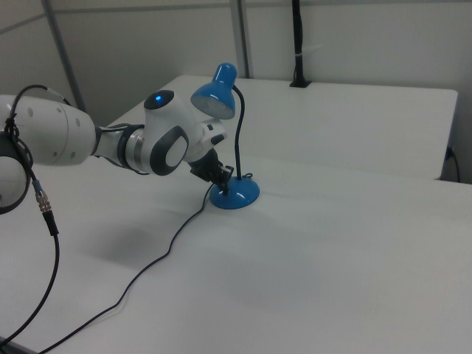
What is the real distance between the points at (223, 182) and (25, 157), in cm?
59.1
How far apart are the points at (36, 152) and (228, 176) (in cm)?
51.3
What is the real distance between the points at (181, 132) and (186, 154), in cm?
8.6
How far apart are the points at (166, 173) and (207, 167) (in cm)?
15.2
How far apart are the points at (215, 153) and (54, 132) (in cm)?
46.1
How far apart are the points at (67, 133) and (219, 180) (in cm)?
49.6
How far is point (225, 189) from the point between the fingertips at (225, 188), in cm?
1.3
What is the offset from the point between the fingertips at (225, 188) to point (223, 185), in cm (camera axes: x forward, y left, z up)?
-2.8, 0.5, 0.9
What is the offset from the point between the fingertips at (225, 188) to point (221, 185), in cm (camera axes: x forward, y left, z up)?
-3.0, 0.9, 0.9
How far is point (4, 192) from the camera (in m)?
0.596
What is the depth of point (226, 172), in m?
1.129
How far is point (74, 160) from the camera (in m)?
0.766
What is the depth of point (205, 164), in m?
1.082
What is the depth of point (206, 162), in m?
1.079
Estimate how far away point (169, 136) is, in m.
0.940
